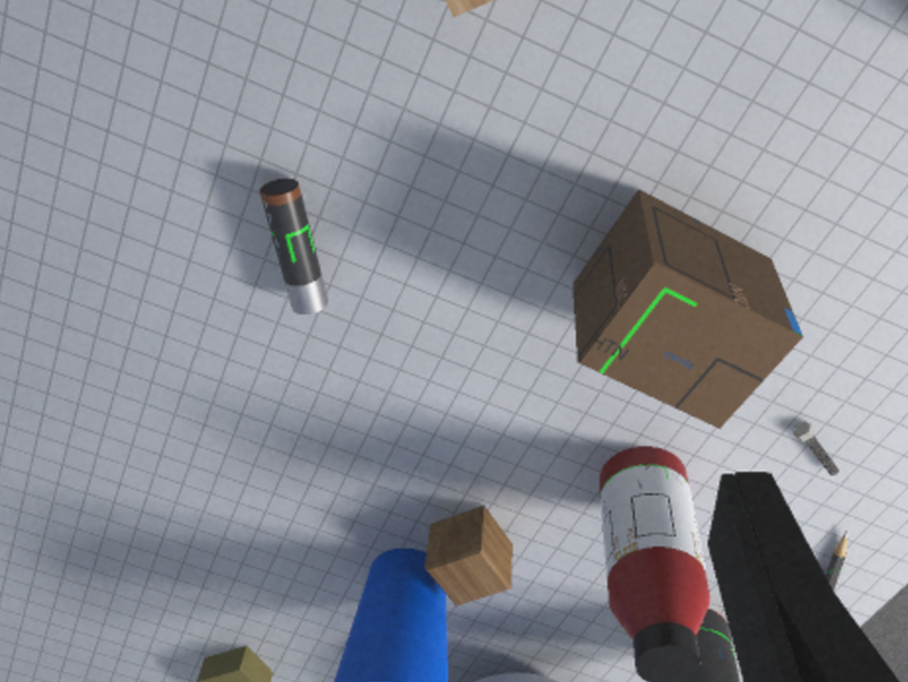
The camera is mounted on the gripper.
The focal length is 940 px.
**Question:** How far forward is the block at (470,557), measured from the fingertips along where the gripper points in mm?
**Answer:** 280mm

**Question:** whats the distance gripper tips -> the cup at (396,637)
(in mm)
**Answer:** 422mm

**Question:** Sideways move to line up with the box at (681,311), please. (in mm)
**Answer:** 98mm right

**Question:** How far are the tips of the gripper jaws from the bolt at (808,437) in mm?
**Answer:** 427mm

